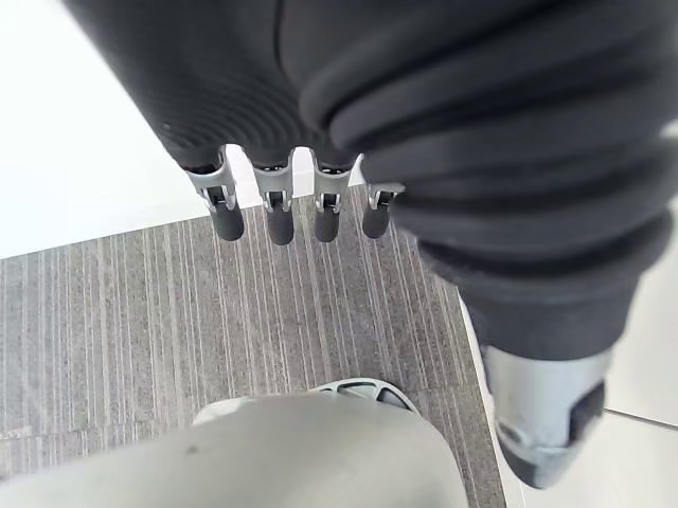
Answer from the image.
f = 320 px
Measure how far pixel x=45, y=260 and the striped grey floor at x=127, y=316 are from each other.
Options: 0.245 m | 0.374 m
0.245 m
More than 0.2 m between the camera and pixel x=436, y=412?
Options: No | Yes
Yes
I need the actual distance from pixel x=316, y=344 to pixel x=128, y=417, not the on-screen one.
Options: 0.396 m | 0.252 m | 0.624 m
0.396 m
